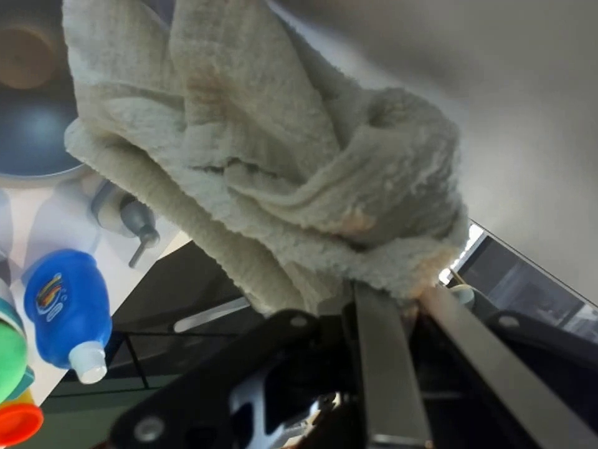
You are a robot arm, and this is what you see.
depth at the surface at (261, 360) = 4 inches.
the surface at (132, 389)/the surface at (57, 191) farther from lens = The surface at (132, 389).
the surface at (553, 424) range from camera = 3 inches.
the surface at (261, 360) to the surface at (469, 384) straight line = 2 inches.
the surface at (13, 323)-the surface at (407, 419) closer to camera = The surface at (407, 419).
